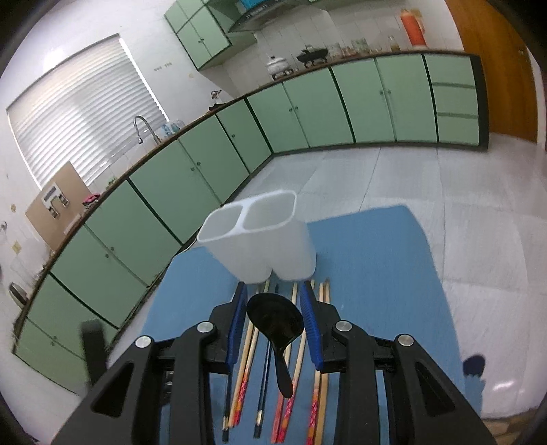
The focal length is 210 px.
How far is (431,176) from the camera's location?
3.286 feet

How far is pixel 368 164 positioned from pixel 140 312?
6.562ft

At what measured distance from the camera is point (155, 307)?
0.42m

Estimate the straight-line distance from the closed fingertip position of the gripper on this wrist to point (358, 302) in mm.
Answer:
177

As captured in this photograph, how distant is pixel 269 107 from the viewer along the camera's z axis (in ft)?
5.70

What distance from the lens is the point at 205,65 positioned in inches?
67.40

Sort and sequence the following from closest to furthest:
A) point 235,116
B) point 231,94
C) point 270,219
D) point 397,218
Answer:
point 270,219 < point 397,218 < point 235,116 < point 231,94

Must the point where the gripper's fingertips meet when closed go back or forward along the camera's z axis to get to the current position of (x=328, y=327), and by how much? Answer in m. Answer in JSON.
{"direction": "back", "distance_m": 0.053}

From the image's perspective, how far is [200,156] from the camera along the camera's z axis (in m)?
1.52

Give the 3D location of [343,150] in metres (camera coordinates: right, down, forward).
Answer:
(0.622, -0.729, 1.684)

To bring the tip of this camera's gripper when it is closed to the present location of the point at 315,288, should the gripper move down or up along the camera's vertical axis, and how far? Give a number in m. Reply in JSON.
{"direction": "down", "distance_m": 0.045}

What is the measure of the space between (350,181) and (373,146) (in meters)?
0.55

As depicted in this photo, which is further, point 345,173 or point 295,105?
point 295,105

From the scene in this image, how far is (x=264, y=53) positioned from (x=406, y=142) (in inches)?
69.81

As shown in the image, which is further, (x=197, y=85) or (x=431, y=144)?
(x=197, y=85)

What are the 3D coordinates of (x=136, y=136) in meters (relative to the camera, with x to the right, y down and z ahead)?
(-1.275, -0.898, 1.496)

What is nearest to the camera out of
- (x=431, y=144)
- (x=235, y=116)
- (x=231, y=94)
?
(x=431, y=144)

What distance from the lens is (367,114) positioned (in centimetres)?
132.0

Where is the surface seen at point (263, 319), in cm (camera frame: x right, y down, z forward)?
(-0.6, 4.8, 11.1)

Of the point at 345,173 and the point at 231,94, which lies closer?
the point at 345,173

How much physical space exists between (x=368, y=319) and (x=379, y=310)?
1.8 centimetres

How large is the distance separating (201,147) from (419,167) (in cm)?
162.7

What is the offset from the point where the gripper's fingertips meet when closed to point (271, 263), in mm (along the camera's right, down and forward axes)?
(-4, 8, 175)

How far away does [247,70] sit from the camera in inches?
78.28

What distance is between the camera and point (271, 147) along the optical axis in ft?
7.01

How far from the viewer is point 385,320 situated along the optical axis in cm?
21.8

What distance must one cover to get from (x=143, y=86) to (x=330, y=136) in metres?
1.92
